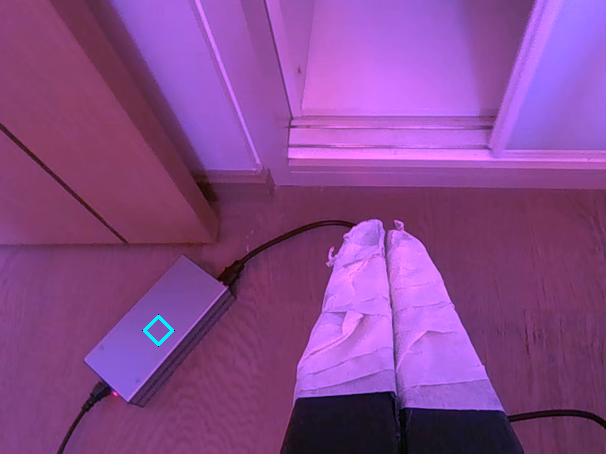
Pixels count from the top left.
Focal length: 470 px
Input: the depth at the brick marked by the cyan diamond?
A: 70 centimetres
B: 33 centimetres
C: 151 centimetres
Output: A
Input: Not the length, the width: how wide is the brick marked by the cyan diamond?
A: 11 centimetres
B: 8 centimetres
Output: A
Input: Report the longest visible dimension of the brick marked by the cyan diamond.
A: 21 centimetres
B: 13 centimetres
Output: A
